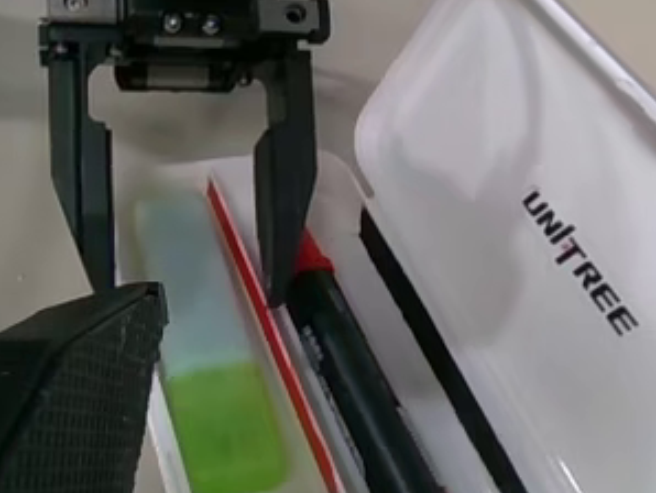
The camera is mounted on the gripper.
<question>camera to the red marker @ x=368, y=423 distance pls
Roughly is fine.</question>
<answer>About 0.24 m.</answer>
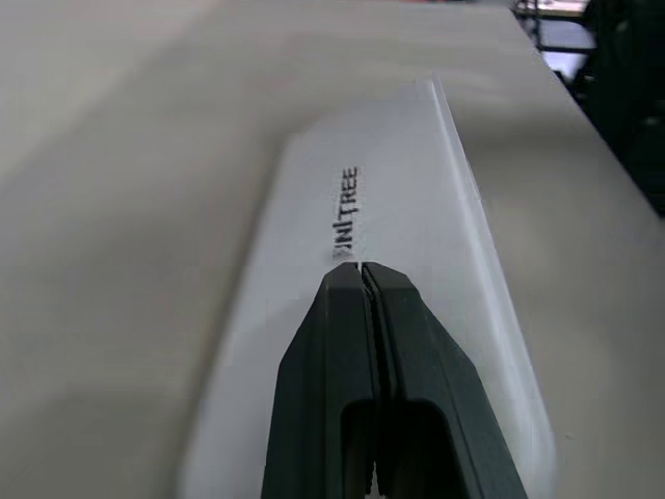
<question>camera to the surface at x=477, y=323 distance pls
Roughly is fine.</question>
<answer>About 0.09 m.</answer>
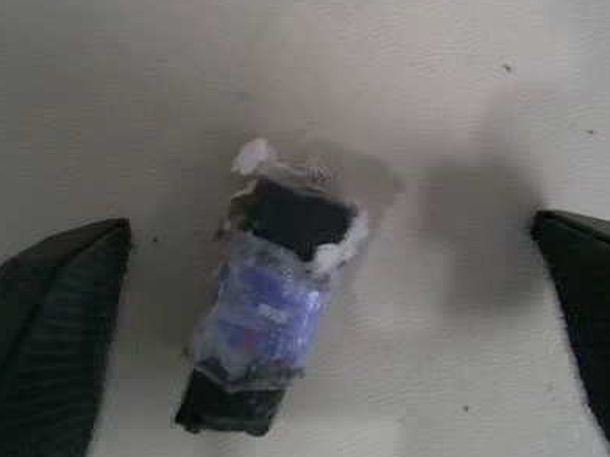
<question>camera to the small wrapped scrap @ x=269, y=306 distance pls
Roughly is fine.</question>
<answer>About 0.09 m.</answer>
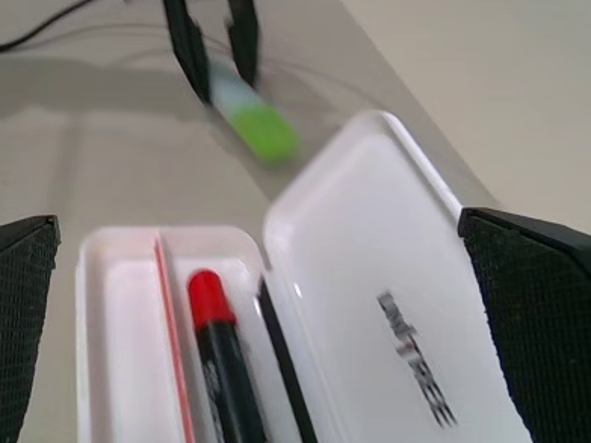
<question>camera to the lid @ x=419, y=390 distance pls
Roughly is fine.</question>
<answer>About 0.22 m.</answer>
